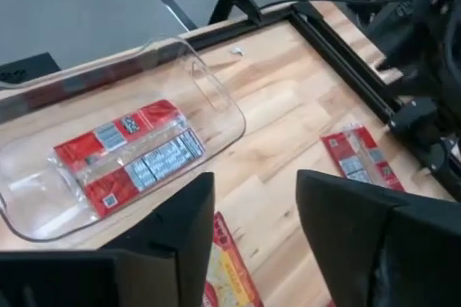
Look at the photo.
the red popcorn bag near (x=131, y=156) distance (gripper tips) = 33.5 cm
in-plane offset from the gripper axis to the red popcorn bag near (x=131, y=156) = 13.2 cm left, 11.9 cm down
